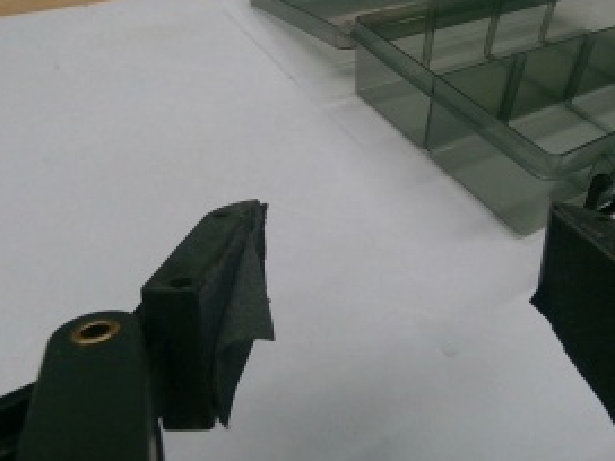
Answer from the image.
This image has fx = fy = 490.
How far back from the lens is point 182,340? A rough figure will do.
3 inches or so.

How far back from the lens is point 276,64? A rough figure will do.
11 inches or so.

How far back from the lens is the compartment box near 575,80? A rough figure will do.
9 inches or so.

